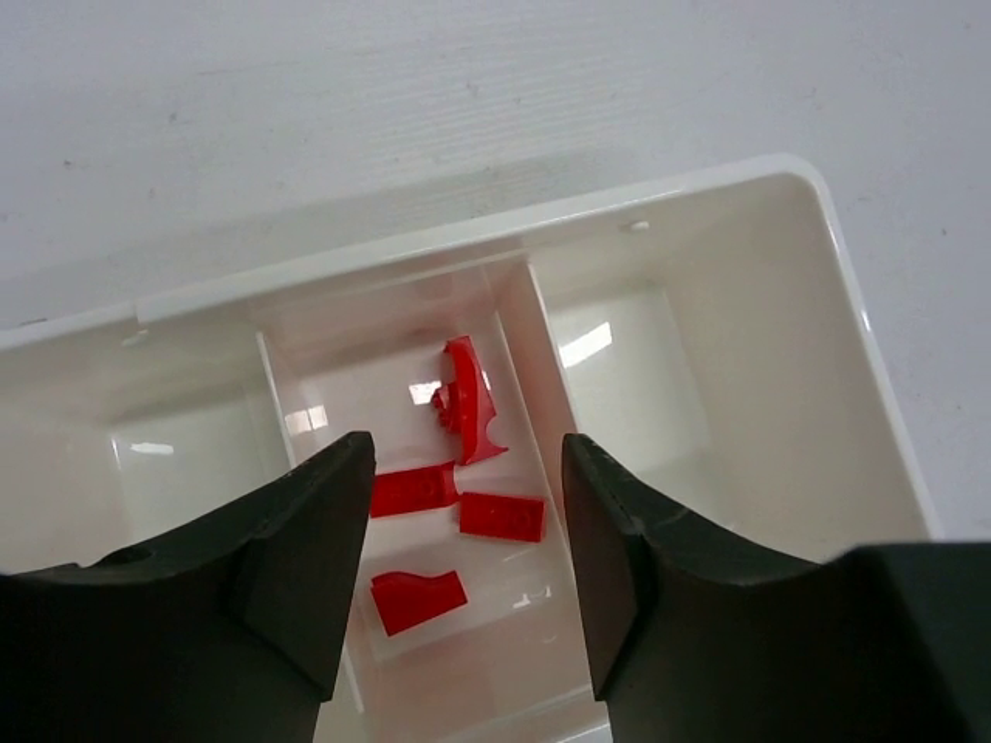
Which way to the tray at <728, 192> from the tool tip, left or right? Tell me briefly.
Right for the tray at <728, 192>.

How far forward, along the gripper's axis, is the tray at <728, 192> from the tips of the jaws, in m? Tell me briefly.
Roughly 0.080 metres ahead of the tips.

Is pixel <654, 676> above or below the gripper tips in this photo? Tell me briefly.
Pixel <654, 676> appears below the gripper tips in the photo.

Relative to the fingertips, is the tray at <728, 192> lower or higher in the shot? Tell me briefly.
In the shot, the tray at <728, 192> appears higher than the fingertips.

